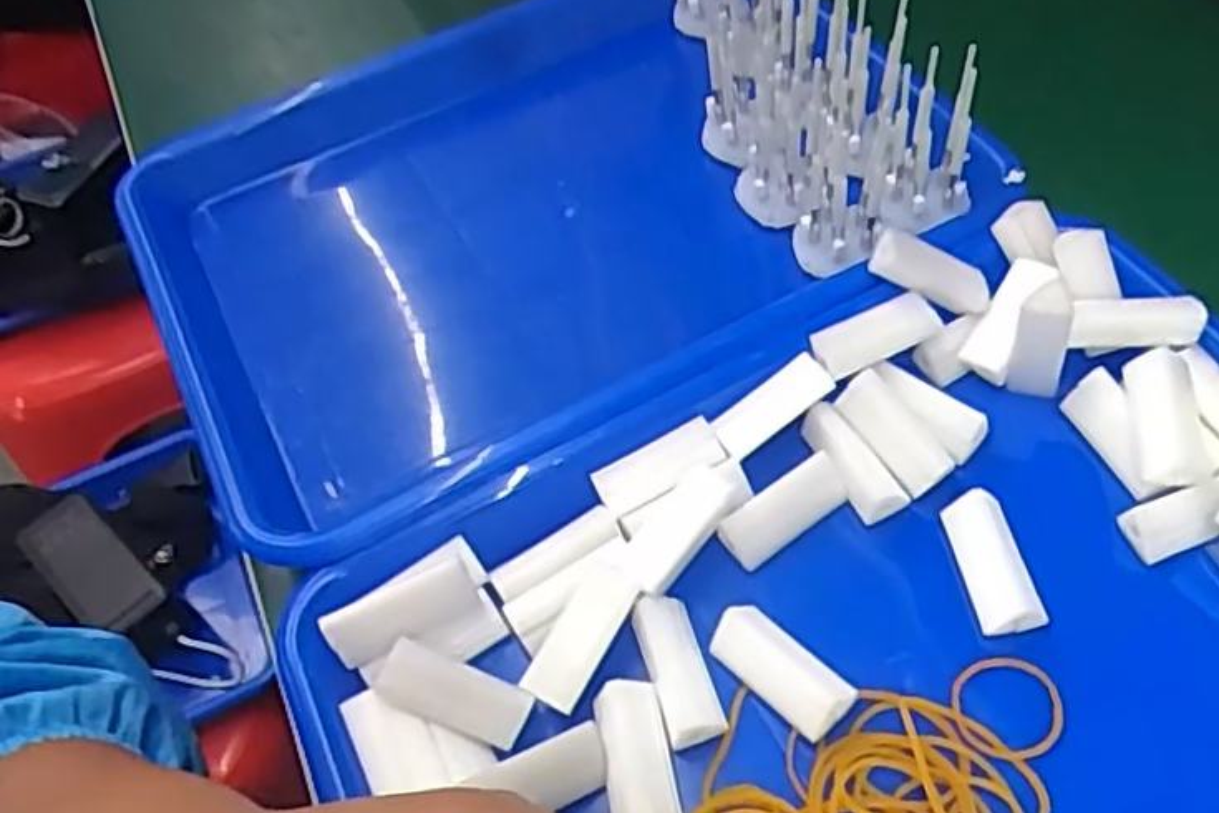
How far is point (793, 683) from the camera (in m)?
0.304
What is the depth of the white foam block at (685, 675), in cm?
31.2
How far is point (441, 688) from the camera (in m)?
0.297
